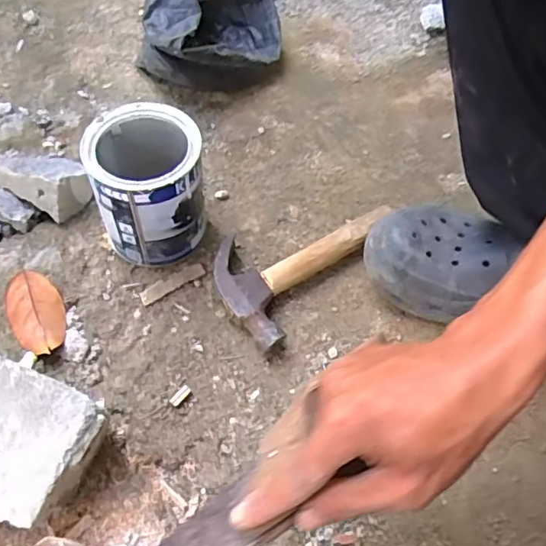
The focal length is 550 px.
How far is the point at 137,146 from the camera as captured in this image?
1.877 feet

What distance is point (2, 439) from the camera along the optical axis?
0.411 m

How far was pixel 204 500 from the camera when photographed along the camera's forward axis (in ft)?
1.583

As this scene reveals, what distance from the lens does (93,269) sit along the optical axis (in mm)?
584

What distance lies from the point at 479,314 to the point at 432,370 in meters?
0.045

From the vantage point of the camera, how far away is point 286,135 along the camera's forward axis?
2.307 feet

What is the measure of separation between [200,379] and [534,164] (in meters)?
0.354

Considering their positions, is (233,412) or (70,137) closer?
(233,412)

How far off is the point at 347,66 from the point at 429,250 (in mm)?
365

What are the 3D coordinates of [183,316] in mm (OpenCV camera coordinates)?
(-93, 46, 558)

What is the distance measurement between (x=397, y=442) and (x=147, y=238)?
1.141 ft

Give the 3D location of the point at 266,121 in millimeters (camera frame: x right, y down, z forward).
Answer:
(-10, -194, 716)

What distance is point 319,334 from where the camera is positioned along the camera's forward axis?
56.1cm

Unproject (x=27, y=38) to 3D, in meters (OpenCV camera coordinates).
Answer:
(-0.347, -0.329, 0.763)

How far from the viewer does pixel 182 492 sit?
1.592 ft

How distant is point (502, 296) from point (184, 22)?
1.802 ft

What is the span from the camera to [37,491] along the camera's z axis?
395 millimetres

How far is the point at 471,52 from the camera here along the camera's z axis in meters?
0.438

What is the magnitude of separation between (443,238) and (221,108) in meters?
0.343
